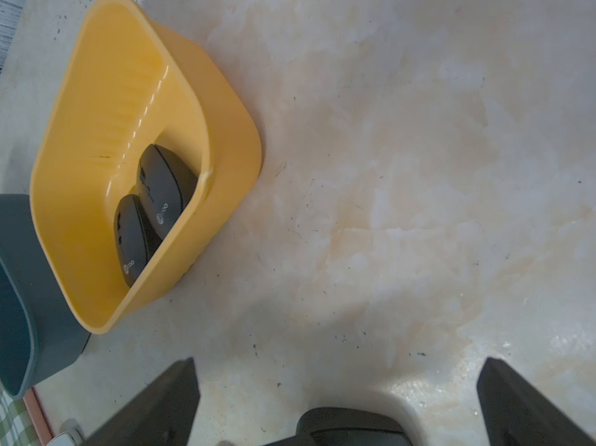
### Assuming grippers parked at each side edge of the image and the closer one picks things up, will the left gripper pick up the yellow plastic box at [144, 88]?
yes

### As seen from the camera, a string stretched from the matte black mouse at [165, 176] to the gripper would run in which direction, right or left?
right

